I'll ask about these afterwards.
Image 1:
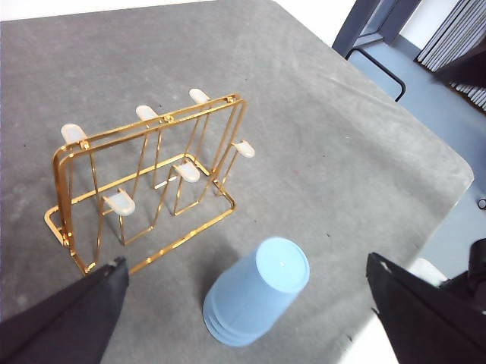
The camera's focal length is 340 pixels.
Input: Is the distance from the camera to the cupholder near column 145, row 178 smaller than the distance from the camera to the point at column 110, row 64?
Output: yep
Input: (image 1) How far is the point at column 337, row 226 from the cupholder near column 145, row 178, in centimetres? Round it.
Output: Close to 33 cm.
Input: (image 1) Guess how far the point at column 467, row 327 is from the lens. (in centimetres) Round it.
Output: Depth: 8 cm.
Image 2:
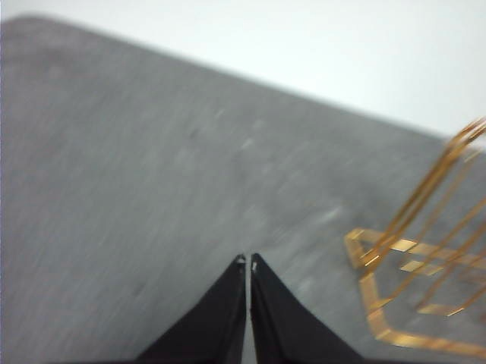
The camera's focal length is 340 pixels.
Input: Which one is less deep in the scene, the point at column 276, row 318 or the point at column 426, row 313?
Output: Going with the point at column 276, row 318.
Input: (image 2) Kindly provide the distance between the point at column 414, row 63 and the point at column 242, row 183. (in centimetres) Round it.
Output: Straight line: 50 cm.
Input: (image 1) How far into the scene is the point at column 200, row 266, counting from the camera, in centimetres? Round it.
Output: Roughly 47 cm from the viewpoint.
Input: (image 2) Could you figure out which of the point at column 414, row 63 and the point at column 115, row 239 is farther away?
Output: The point at column 414, row 63, I'd say.
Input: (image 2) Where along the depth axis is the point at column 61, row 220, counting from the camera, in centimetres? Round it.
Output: That's 30 cm.
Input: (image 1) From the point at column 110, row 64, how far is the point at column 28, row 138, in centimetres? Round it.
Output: I get 23 cm.
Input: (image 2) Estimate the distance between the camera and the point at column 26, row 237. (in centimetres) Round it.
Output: Roughly 27 cm from the viewpoint.
